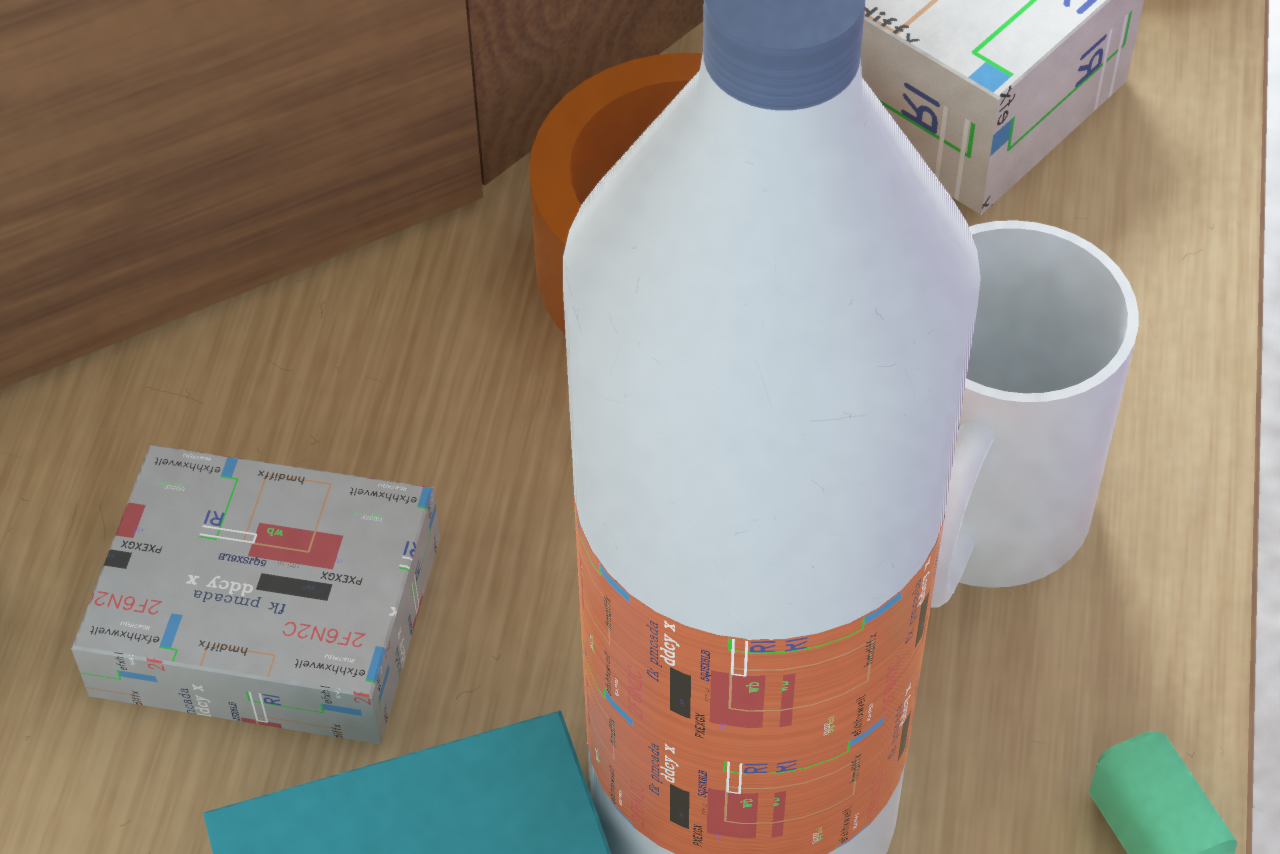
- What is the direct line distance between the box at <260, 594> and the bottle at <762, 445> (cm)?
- 26.1 centimetres
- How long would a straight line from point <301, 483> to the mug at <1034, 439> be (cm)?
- 21.8 centimetres
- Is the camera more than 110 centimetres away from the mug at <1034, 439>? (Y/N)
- N
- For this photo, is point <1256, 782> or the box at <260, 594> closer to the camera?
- The box at <260, 594>
